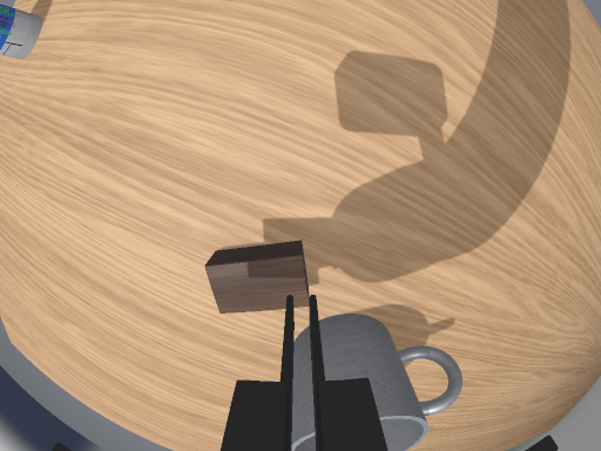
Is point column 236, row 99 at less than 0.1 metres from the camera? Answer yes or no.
no
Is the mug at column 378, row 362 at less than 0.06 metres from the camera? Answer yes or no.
no
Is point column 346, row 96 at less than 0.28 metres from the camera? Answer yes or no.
yes
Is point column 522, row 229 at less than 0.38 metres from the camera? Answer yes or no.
yes
